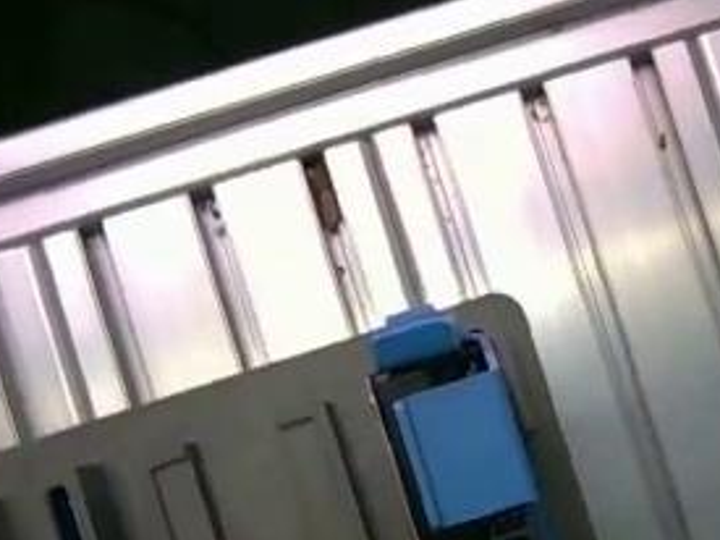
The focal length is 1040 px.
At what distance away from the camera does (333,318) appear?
14.40 inches

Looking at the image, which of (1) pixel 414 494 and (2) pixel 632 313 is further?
(2) pixel 632 313

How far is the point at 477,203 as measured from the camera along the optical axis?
365 mm

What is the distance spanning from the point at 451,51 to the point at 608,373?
127 millimetres

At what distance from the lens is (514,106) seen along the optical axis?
1.210ft

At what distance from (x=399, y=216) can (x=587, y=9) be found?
0.10 m

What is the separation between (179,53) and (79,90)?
123 millimetres

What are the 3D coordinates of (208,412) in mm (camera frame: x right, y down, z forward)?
(-50, 48, 358)

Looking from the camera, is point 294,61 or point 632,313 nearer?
point 632,313

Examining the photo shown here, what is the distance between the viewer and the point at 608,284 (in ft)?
1.17

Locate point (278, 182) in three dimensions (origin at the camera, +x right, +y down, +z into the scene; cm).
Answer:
(-2.7, -3.0, 37.6)

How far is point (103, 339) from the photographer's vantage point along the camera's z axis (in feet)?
1.23

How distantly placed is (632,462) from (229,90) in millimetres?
190

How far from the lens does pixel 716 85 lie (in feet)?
1.18

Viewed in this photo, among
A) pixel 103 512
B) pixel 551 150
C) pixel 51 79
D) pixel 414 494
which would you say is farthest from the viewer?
pixel 51 79

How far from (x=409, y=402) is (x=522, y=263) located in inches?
6.73

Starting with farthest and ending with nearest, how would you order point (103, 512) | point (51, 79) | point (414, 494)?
point (51, 79), point (103, 512), point (414, 494)

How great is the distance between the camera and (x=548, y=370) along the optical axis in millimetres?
353

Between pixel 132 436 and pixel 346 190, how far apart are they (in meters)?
0.11

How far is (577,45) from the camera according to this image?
0.37 metres

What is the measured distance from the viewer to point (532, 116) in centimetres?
37.4

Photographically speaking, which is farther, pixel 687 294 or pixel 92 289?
pixel 92 289

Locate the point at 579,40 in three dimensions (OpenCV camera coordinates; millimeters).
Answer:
(77, -80, 367)
